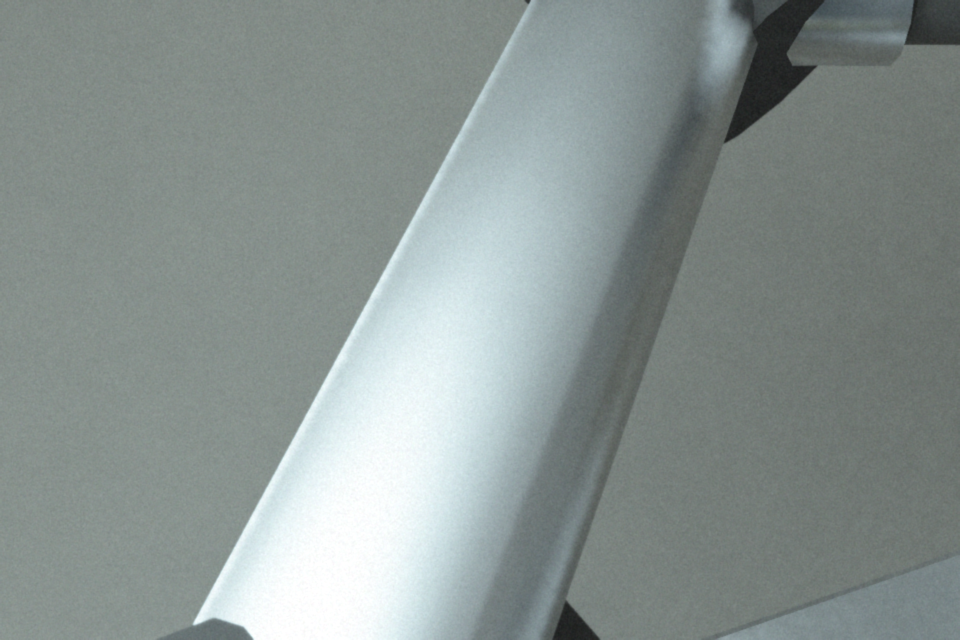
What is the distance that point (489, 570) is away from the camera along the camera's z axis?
1.549 ft

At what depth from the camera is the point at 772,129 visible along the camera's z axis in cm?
155.2

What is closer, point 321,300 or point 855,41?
point 855,41

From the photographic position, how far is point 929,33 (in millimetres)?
767

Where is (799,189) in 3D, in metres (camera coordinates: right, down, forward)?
(0.202, -0.082, 1.537)

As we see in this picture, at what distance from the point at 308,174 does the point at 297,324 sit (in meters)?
0.101

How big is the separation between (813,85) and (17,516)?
57.0cm

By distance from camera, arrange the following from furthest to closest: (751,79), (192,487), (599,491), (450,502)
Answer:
(192,487)
(751,79)
(599,491)
(450,502)

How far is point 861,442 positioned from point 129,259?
0.466 meters

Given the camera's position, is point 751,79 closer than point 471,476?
No

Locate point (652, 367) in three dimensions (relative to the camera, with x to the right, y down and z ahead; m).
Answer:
(0.106, 0.029, 1.495)

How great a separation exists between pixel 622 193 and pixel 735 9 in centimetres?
13.1

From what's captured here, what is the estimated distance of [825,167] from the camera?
1.543m

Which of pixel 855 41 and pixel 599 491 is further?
pixel 855 41

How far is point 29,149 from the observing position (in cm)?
154.1

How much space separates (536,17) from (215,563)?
0.825 m

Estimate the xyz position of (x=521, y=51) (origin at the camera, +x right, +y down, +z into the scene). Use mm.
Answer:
(11, -72, 655)

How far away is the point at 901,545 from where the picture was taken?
1457 mm

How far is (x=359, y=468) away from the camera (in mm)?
485

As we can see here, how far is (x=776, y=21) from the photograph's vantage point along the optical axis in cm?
72.8

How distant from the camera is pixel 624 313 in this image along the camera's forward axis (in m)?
0.566

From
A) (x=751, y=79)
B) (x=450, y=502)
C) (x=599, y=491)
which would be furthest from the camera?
(x=751, y=79)

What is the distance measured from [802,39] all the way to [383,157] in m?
0.801
